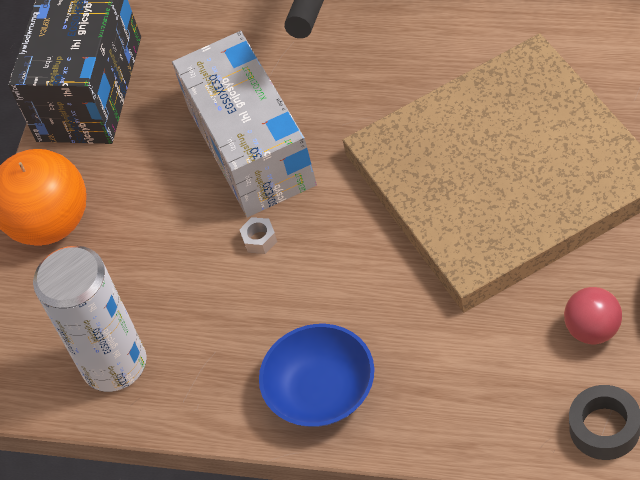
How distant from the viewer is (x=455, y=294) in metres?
1.235

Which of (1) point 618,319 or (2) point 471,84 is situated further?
(2) point 471,84

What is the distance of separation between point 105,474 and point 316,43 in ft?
3.377

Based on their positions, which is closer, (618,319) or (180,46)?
(618,319)

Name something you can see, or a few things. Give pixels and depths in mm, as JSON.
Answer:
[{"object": "box", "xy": [501, 170], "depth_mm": 1283}]

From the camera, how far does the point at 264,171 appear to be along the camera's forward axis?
1288mm

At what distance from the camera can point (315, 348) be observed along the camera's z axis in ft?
4.048

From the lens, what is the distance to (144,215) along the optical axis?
1.341 m

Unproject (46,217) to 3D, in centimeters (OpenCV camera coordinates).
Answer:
(-21.9, -1.8, 128.9)

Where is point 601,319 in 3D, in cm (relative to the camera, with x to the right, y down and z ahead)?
(20.6, 5.8, 117.7)

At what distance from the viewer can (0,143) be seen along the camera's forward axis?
2.636m

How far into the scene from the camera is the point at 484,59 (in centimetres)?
137.9

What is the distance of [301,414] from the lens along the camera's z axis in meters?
1.207

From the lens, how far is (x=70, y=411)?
1246mm

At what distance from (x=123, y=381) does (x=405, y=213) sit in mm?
257

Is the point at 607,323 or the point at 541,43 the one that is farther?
the point at 541,43

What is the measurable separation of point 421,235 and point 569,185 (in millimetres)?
123

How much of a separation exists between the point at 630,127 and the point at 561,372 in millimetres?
235
